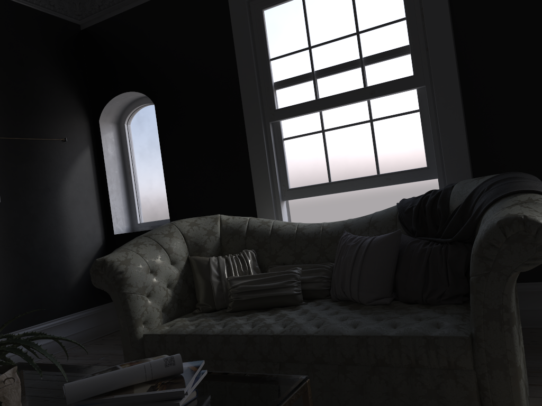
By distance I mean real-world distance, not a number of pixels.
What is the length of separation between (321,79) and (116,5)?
8.56 feet

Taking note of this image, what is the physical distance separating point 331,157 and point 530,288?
5.99 ft

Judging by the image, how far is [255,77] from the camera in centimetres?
424

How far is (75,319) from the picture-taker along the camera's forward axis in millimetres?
4840

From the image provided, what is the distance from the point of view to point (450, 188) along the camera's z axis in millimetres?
2989

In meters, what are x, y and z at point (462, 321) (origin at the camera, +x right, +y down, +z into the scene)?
(0.94, 0.54, 2.30)

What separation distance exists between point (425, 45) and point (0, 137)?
3.83 meters

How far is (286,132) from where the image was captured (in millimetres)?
4245

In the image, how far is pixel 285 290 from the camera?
123 inches

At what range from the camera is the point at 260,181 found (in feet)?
14.0

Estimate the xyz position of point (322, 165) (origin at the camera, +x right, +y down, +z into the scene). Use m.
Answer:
(0.45, -0.41, 4.11)

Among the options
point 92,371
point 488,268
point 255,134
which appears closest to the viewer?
point 92,371

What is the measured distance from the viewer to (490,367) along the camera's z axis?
2.06 m

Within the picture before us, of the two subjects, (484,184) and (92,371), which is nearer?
(92,371)

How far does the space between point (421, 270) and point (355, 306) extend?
452 millimetres

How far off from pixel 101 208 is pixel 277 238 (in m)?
2.64

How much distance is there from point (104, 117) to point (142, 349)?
3242mm

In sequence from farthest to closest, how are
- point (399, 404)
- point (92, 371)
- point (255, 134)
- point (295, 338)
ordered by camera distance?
point (255, 134) → point (295, 338) → point (399, 404) → point (92, 371)

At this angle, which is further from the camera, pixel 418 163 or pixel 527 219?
pixel 418 163

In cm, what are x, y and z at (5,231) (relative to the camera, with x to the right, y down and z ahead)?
(-244, 18, 431)

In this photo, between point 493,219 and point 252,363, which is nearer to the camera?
point 493,219

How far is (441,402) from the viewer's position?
215cm

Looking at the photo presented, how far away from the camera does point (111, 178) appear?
5406mm
